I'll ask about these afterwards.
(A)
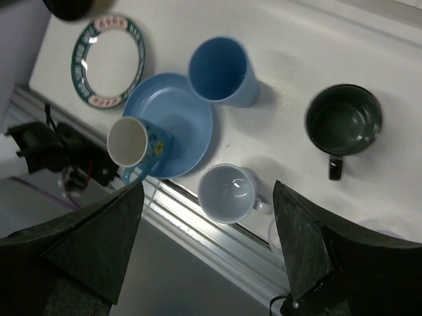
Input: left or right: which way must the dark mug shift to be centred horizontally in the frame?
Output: Left
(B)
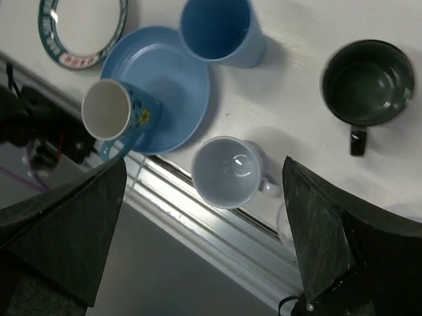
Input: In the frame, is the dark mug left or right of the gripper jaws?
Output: Right
